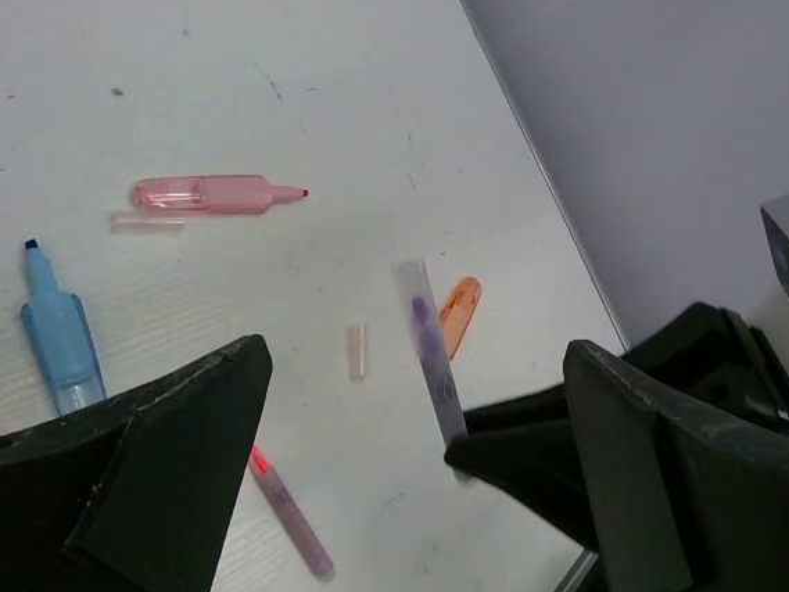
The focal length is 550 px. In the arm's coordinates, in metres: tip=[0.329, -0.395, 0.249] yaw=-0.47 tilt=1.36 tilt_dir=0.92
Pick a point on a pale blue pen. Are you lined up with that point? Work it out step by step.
Pale blue pen: pixel (53, 318)
Spot straight below the gripper: (174, 437)
Offset right in the picture ≈ -0.074 m
Offset up in the picture ≈ 0.051 m
Picture right, in the arm's axes = (cos(yaw), sin(yaw)) = (cos(-0.47), sin(-0.47)) = (0.892, -0.453)
Picture up, in the arm's axes = (-sin(yaw), cos(yaw)) = (0.453, 0.892)
Move = offset right * picture right + offset up * picture up = -0.074 * (0.892, -0.453) + 0.051 * (0.453, 0.892) = (-0.043, 0.079) m
Goal = tip + move = (0.329, -0.395) + (-0.043, 0.079) = (0.286, -0.316) m
Length of the move = sqrt((-0.043)^2 + 0.079^2) = 0.090 m
Lined up (within 0.02 m)? 0.090 >= 0.02, so no
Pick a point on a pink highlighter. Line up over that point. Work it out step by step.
Pink highlighter: pixel (219, 194)
Spot straight below the gripper: (174, 437)
Offset right in the picture ≈ -0.006 m (measured in the arm's xy plane; from this camera angle, the point appears right of the landing spot)
Offset up in the picture ≈ 0.153 m
Picture right, in the arm's axes = (cos(yaw), sin(yaw)) = (cos(-0.47), sin(-0.47)) = (0.892, -0.453)
Picture up, in the arm's axes = (-sin(yaw), cos(yaw)) = (0.453, 0.892)
Move = offset right * picture right + offset up * picture up = -0.006 * (0.892, -0.453) + 0.153 * (0.453, 0.892) = (0.064, 0.139) m
Goal = tip + move = (0.329, -0.395) + (0.064, 0.139) = (0.393, -0.256) m
Length of the move = sqrt(0.064^2 + 0.139^2) = 0.153 m
Lined up to begin with (within 0.02 m)? 0.153 >= 0.02, so no
